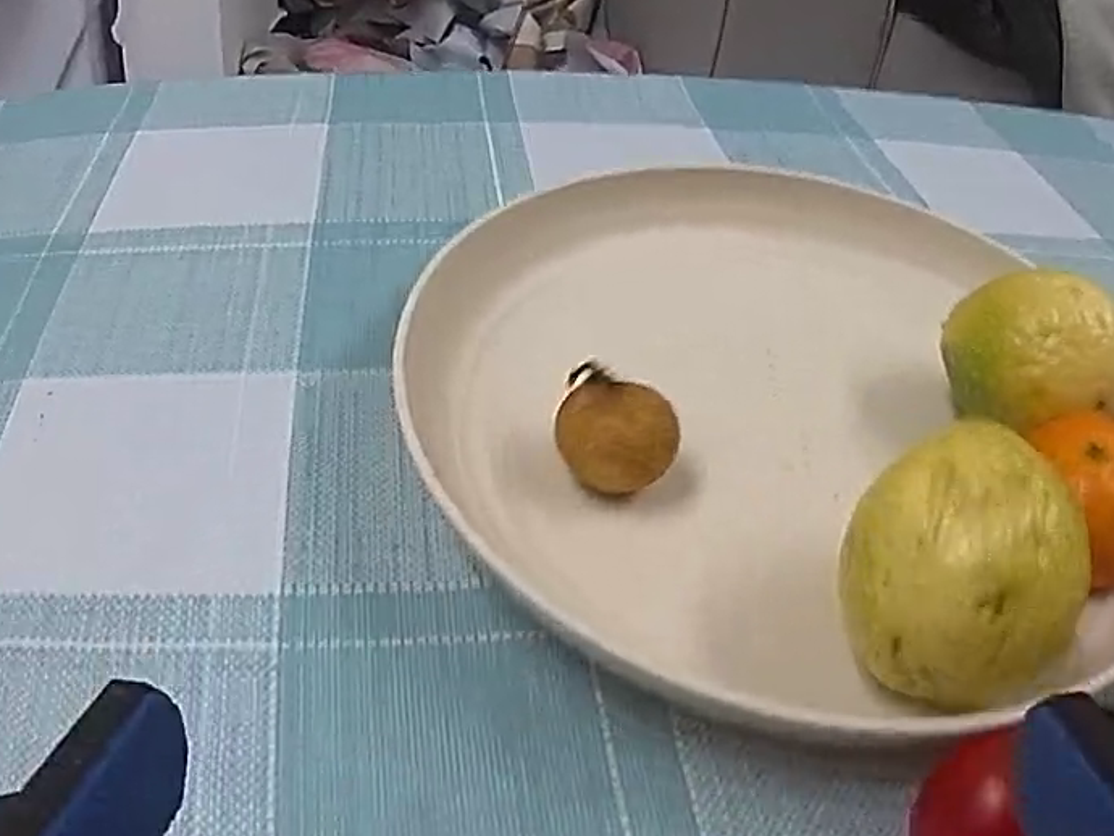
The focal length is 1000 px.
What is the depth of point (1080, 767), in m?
0.09
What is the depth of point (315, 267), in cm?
28.6
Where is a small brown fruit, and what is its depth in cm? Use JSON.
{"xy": [619, 443], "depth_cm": 21.1}
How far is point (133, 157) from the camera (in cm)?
33.0
